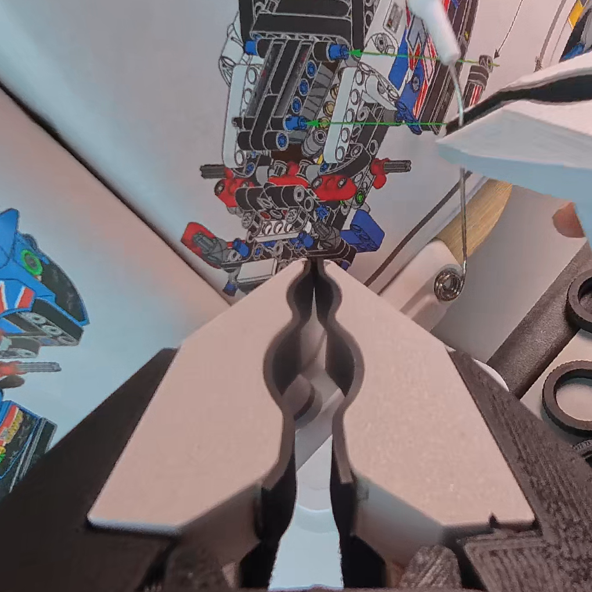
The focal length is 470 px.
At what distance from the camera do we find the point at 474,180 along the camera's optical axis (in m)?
0.170

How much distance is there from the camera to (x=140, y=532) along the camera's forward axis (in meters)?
0.064

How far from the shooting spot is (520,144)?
118 mm

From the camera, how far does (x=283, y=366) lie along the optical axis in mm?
102

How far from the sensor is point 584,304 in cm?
29.7

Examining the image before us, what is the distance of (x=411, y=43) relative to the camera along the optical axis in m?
0.147

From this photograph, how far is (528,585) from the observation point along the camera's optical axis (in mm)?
55

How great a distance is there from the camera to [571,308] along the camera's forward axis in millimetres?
284

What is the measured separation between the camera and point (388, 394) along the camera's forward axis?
0.277 ft

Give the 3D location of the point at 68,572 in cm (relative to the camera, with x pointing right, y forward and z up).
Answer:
(-2.8, 5.9, -3.5)
